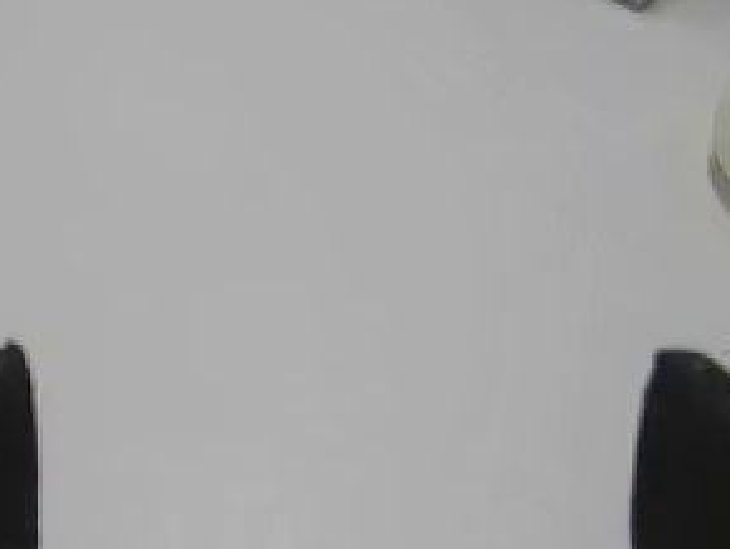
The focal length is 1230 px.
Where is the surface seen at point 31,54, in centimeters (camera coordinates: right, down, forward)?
(-13.6, -8.9, 49.4)

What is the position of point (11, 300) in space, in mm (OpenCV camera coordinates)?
(-120, 9, 421)

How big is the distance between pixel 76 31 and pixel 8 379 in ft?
1.367

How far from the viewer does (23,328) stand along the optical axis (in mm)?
414

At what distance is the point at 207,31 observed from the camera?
0.501 meters

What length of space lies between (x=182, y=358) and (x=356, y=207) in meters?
0.084

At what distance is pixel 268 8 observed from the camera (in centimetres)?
51.0

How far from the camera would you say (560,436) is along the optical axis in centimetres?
38.5

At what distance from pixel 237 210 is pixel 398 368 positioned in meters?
0.087

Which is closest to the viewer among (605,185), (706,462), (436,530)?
(706,462)

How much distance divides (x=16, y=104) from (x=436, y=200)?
0.171 meters

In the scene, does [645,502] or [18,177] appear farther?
[18,177]

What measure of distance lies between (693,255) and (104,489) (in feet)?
0.675

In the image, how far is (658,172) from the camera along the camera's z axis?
44.9cm

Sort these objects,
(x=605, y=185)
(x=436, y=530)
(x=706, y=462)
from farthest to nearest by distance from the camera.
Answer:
(x=605, y=185), (x=436, y=530), (x=706, y=462)

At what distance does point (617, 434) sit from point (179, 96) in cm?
20.9

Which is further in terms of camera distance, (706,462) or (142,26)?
(142,26)

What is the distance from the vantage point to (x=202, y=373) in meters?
0.401

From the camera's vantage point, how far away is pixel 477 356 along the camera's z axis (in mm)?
403

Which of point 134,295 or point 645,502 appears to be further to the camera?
point 134,295

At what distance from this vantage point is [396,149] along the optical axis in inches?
18.03

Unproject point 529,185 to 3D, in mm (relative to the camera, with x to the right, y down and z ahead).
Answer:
(59, -32, 445)

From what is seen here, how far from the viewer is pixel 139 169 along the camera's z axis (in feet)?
1.489
